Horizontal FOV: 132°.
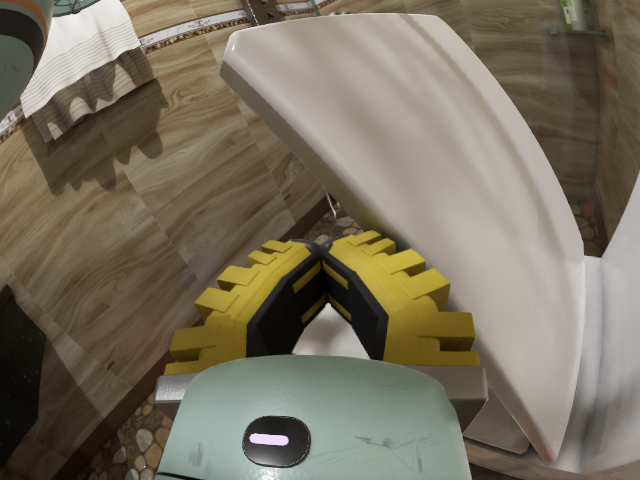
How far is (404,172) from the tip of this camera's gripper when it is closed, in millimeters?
58

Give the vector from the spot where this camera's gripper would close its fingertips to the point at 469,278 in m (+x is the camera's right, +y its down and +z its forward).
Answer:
(0.070, 0.002, 0.003)

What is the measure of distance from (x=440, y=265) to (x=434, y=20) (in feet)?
1.085

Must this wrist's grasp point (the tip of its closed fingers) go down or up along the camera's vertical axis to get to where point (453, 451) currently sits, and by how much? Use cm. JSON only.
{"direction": "down", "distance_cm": 2.0}

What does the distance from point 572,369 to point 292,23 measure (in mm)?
394

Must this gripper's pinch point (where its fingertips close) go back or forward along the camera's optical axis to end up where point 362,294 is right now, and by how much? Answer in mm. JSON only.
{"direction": "back", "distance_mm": 33}

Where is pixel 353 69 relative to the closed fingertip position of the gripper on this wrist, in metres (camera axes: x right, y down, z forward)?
(0.015, -0.105, 0.008)

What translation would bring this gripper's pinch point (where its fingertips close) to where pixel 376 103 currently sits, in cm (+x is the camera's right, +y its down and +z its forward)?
(2.6, -8.4, 0.7)

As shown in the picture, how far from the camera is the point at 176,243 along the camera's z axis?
105.5cm

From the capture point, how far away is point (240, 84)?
0.333ft

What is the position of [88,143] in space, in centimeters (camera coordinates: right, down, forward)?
(-84.1, -35.0, 72.0)

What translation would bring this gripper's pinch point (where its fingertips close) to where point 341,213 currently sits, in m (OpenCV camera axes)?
(0.125, -0.173, 1.520)

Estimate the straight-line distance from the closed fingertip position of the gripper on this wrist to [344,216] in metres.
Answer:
1.495

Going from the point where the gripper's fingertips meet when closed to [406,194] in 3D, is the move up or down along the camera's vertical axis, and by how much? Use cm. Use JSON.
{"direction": "up", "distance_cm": 3.6}

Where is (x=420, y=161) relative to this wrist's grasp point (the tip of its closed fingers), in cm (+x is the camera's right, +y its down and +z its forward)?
(4.7, -5.5, 0.9)

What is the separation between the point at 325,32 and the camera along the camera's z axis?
0.415 feet

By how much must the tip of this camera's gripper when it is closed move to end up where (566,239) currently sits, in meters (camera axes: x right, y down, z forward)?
(0.308, -0.017, 0.136)

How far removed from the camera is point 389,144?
118 millimetres

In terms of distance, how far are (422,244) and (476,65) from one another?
30.7cm

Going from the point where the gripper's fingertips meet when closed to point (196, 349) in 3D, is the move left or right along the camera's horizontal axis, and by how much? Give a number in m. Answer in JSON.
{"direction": "left", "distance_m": 0.037}
